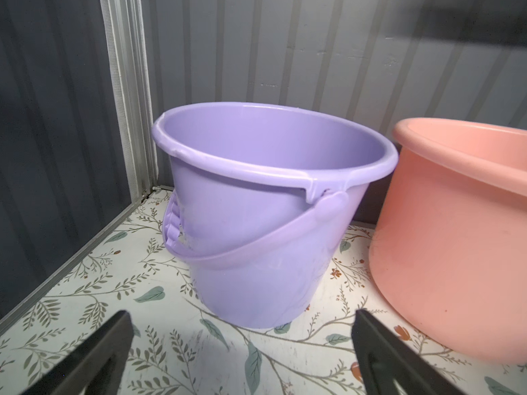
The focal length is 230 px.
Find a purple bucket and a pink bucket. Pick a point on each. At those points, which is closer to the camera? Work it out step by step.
Purple bucket: pixel (260, 214), depth ≈ 14.3 cm
Pink bucket: pixel (470, 241), depth ≈ 17.7 cm
Compare the depths: 14.3 < 17.7
Closer to the camera: purple bucket
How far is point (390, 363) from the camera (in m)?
0.074
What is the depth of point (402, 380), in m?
0.069
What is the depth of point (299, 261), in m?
0.171
